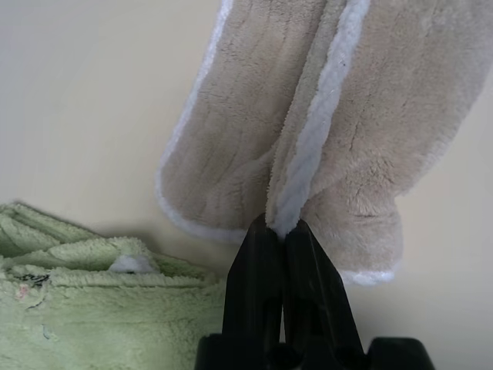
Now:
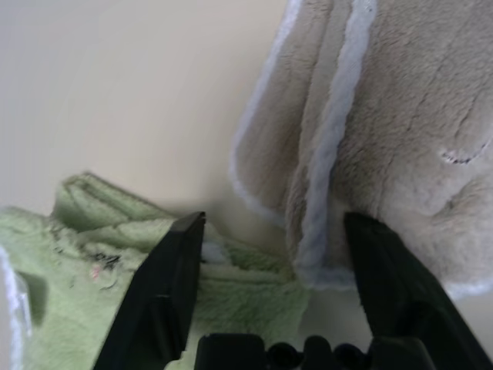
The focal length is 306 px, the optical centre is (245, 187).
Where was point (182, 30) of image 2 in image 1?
[114, 68]
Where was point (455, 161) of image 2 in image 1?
moved
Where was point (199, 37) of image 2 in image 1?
[130, 74]
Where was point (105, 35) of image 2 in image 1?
[40, 69]
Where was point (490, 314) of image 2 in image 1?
[372, 295]
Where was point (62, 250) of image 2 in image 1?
out of view
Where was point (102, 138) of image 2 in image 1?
[34, 166]
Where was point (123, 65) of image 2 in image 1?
[58, 98]
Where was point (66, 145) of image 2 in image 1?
out of view
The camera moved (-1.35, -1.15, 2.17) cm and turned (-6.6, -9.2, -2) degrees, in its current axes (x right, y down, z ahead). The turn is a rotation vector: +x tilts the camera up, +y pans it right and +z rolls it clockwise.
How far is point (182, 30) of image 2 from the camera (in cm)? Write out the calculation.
Same point in image 1: (114, 68)
Lens distortion: small
With the camera's turn undone = (114, 68) rotated by (6.6, 9.2, 2) degrees = (168, 29)
Disparity in x = 168 - 182 = -14 px
Pixels from centre = 168 - 245 = -77 px
Depth = (focal length * move right - pixels from centre * move ahead) / disparity = (306 * (-1.35) - (-77) * 2.17) / (-14) = (-413.1 - (-167.09)) / (-14) = -246.01 / (-14) = 17.6 cm
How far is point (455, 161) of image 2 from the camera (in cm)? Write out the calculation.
Same point in image 1: it moved, so can't triangulate
Estimated depth ≈ 12.0 cm
